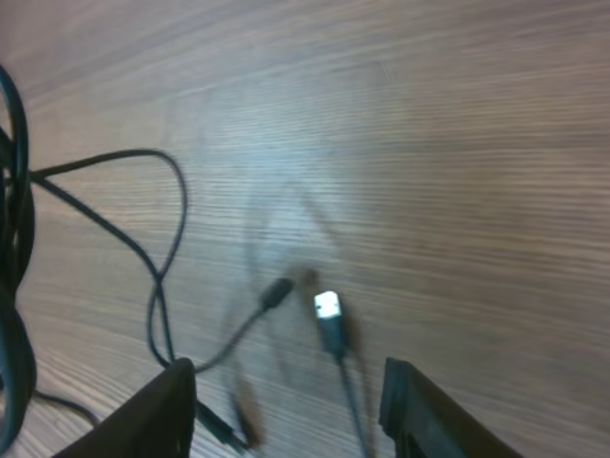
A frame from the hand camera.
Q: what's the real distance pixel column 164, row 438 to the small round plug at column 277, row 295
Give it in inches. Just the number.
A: 6.7
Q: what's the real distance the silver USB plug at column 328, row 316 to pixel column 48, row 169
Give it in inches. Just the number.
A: 13.3
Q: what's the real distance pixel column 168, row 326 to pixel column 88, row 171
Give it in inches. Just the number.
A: 6.7
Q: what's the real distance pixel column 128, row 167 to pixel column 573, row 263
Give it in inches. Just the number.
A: 12.0
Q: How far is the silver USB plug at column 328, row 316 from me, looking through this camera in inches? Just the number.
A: 8.6
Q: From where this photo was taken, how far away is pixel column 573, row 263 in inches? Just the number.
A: 6.5
